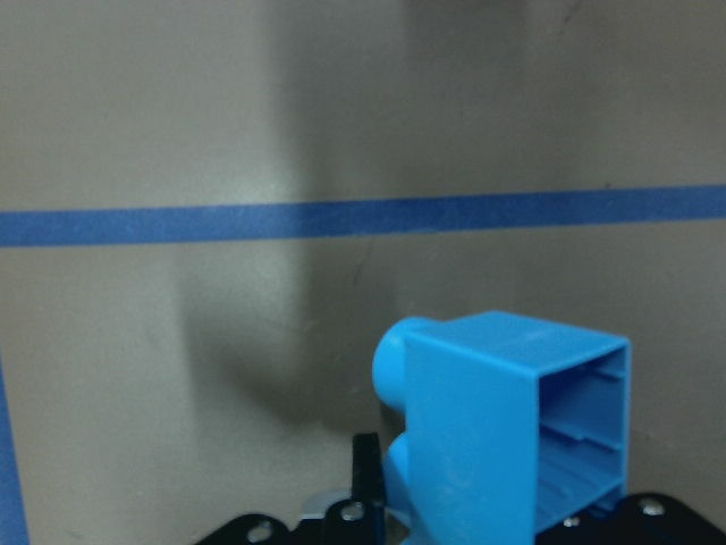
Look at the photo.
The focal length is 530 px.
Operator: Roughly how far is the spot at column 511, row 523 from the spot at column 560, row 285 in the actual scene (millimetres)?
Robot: about 80 millimetres
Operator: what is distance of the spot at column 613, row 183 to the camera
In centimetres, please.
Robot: about 15.5 centimetres
